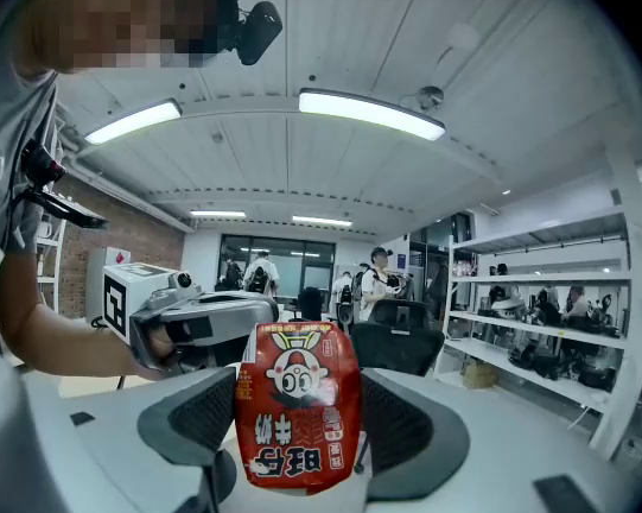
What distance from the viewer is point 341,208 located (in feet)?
11.65

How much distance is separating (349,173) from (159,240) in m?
4.44

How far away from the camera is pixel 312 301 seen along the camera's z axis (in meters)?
3.07

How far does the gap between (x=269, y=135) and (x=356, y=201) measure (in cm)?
207.9

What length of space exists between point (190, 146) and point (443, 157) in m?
3.27

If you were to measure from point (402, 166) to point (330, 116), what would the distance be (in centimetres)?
132.0

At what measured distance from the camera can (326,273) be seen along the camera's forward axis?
5.10 m

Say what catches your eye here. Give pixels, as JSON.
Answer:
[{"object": "packet", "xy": [297, 403]}]

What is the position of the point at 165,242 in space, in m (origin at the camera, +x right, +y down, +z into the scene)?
(-3.920, -0.457, 3.607)

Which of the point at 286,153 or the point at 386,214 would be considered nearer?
the point at 286,153

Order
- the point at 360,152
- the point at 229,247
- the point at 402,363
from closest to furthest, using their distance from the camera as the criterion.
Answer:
the point at 402,363 → the point at 360,152 → the point at 229,247

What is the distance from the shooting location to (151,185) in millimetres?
2609

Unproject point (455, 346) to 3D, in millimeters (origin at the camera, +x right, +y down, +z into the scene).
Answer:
(1657, 1020, 1783)

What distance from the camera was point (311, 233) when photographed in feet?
16.90

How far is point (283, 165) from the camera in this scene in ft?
8.26

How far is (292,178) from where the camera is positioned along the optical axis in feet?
9.39

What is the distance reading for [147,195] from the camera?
2.78m

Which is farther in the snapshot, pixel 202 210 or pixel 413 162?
pixel 202 210
